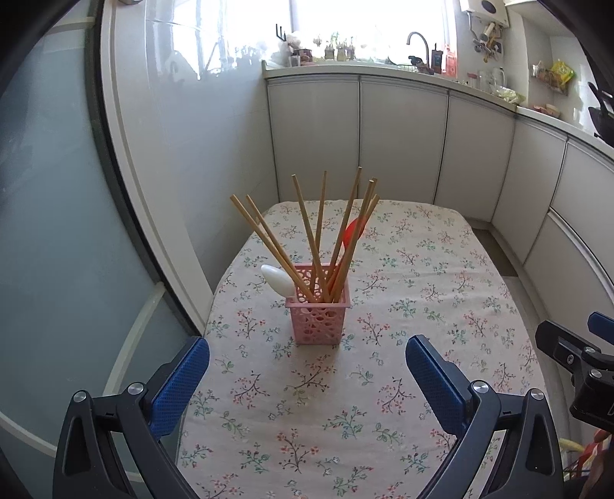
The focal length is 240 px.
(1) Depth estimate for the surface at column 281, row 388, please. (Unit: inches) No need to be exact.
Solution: 12
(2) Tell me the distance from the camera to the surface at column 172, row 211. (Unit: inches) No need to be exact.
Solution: 11
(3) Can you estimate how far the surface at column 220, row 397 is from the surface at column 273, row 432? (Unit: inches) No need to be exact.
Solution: 4
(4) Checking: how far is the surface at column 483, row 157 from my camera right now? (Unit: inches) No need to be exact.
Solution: 33
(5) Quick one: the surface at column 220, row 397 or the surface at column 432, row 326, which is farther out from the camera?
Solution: surface at column 432, row 326
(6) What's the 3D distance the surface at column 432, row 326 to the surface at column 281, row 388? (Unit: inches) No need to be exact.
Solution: 10
